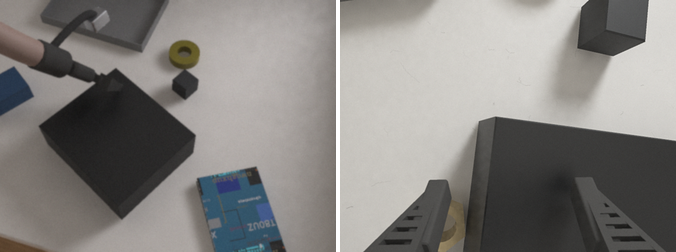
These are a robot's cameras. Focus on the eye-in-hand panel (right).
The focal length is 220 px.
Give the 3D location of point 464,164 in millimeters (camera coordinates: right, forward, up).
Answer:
(-36, 181, -31)

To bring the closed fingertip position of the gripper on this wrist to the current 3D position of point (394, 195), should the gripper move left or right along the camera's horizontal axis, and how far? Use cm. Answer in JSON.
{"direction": "left", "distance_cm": 8.8}

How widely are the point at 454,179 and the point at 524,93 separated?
9.4 centimetres

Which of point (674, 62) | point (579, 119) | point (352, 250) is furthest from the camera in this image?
point (674, 62)

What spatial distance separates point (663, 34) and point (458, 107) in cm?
22.6

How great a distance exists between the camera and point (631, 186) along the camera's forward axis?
5.11 inches

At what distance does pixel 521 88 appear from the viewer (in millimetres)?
193

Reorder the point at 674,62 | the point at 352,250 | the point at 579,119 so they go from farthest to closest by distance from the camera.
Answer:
the point at 674,62 > the point at 579,119 > the point at 352,250

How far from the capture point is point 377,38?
0.545ft

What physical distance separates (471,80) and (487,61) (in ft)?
0.07

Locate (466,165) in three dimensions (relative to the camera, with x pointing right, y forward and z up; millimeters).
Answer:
(-34, 181, -33)

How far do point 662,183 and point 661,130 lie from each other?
120 mm

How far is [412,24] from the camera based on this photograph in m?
0.17

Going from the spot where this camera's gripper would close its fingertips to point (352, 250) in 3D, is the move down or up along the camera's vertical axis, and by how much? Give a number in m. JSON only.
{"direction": "down", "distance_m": 0.058}

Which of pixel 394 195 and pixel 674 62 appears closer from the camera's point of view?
pixel 394 195

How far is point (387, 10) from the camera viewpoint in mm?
168

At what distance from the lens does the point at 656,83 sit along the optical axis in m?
0.23

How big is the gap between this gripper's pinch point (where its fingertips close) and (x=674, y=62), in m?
0.24

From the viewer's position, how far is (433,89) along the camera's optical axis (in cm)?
17.5

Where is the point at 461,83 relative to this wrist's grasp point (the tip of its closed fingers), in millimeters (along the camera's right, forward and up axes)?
(-40, 67, 67)

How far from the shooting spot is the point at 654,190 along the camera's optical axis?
13.4 cm

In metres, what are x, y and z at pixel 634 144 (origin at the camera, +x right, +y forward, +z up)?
(0.075, 0.131, -0.011)

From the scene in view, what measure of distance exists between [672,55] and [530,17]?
0.16 metres

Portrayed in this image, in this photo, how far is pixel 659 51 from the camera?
23.1 cm

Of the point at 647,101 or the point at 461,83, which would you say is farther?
the point at 647,101

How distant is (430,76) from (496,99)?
5.5cm
